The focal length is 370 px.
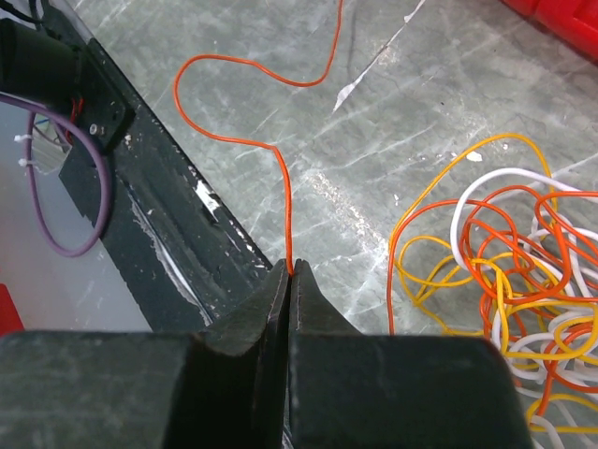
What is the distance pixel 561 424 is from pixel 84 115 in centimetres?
42.5

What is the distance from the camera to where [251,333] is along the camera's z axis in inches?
2.99

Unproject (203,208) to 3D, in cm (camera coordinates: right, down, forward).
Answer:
(-7.3, -1.3, 28.4)

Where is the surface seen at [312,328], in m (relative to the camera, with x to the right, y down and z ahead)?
(0.003, 0.023, 0.080)

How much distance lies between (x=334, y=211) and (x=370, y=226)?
2.5cm

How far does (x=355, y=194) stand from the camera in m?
0.224

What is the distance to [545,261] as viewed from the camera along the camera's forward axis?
0.541 ft

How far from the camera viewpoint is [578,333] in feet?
0.466

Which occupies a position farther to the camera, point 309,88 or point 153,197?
point 153,197

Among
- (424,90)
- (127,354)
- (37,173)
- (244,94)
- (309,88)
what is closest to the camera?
(127,354)

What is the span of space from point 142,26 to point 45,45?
0.283ft

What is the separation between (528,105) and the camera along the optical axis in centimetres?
18.0

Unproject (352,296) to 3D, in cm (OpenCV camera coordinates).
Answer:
(3.2, 4.4, 22.1)

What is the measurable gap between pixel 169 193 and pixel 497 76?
0.799 ft

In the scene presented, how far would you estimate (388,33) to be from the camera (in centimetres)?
21.8

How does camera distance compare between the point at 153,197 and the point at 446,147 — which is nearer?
the point at 446,147

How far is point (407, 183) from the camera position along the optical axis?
0.682 ft

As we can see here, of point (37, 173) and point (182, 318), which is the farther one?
point (37, 173)

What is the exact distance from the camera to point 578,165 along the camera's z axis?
168 millimetres

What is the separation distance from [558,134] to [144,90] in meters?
0.315

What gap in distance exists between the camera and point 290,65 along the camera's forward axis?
0.252 metres

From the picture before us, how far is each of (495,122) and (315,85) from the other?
4.43 inches

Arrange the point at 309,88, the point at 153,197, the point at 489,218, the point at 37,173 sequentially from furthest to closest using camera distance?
the point at 37,173 → the point at 153,197 → the point at 309,88 → the point at 489,218
